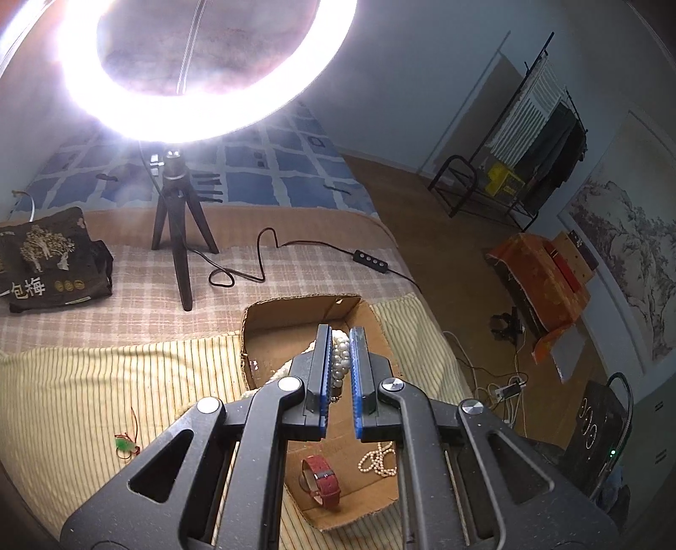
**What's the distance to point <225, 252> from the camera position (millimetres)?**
approx. 394 mm

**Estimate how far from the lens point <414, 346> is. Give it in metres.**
approx. 0.405 m

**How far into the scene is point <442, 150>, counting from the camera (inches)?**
approx. 75.7 in

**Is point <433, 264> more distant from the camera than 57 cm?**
yes

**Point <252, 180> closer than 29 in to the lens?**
yes

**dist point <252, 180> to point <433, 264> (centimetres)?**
approx. 97.9 cm

